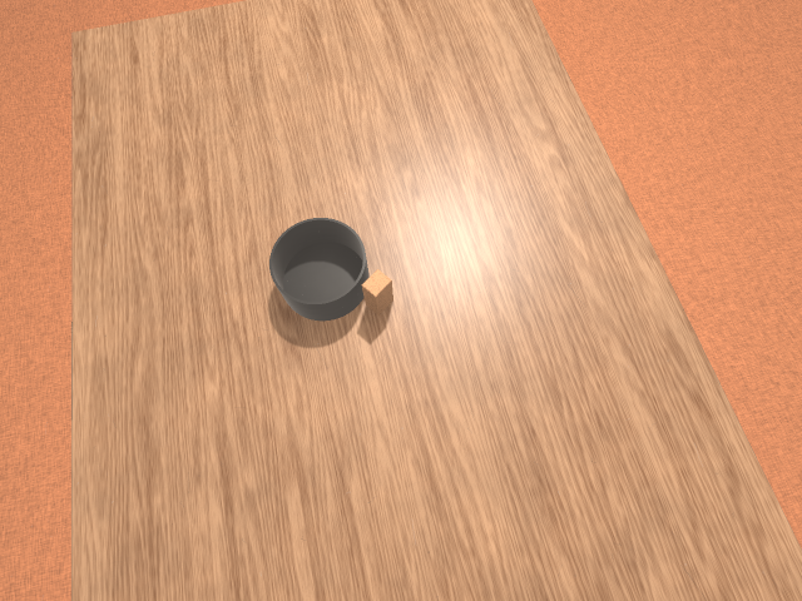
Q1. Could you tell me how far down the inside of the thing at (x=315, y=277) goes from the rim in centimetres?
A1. Approx. 4.9 centimetres

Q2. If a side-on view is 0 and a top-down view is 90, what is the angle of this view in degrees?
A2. Approx. 68 deg

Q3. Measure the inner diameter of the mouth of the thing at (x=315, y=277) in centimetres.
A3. Approx. 9.6 centimetres

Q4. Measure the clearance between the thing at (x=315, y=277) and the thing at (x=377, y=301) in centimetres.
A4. Approx. 0.6 centimetres

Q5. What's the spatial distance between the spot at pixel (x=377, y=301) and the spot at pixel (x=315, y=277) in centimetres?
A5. Approx. 9.6 centimetres

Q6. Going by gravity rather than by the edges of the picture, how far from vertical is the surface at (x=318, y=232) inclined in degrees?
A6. Approx. 0 deg

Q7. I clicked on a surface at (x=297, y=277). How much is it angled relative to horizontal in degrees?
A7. Approx. 0 deg

